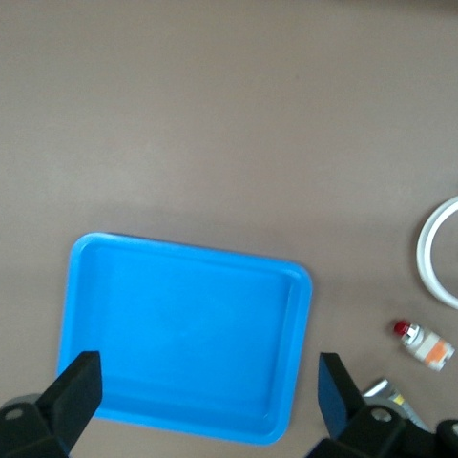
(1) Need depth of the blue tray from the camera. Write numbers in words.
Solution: twenty-one inches
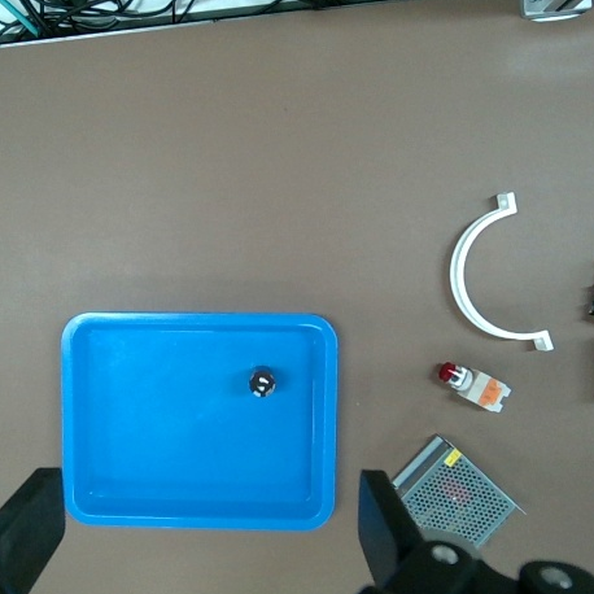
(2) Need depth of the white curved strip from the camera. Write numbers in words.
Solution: twenty-four inches
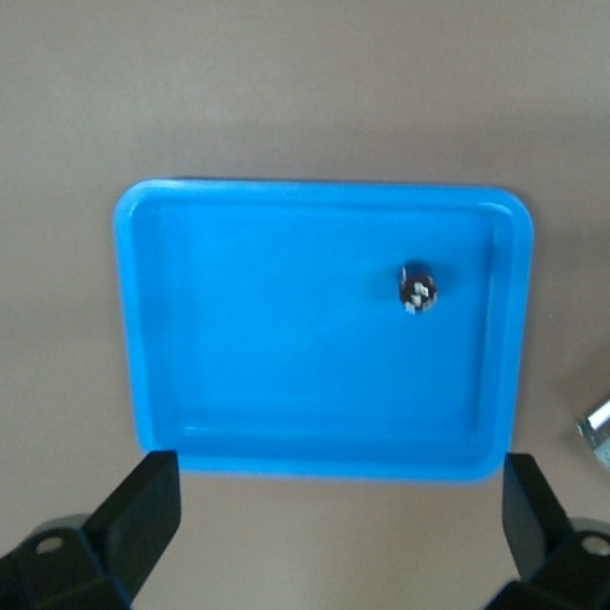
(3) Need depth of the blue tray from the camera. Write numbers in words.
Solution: nineteen inches
